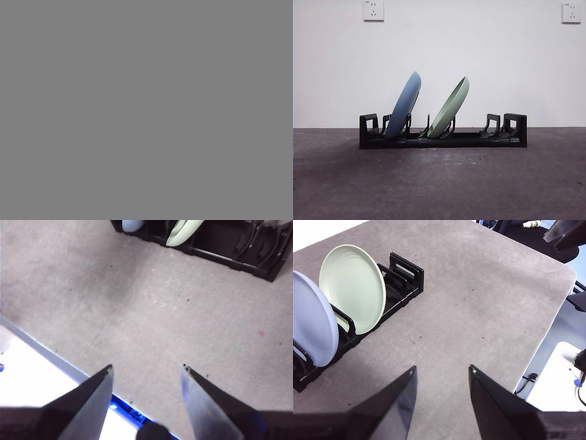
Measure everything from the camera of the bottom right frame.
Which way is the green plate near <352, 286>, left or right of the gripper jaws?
left
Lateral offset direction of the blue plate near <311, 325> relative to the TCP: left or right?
left
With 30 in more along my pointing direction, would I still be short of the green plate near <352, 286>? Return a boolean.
false
